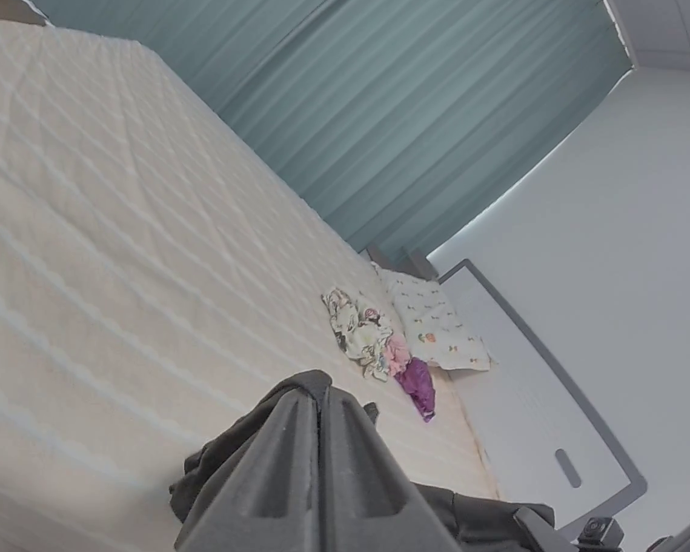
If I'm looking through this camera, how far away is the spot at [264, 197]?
~1.071 meters
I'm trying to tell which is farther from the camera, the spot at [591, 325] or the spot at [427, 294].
the spot at [427, 294]
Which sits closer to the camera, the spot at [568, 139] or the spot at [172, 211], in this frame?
the spot at [172, 211]
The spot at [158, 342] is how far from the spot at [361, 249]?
~1.841 meters
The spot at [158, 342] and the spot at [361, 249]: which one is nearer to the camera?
the spot at [158, 342]
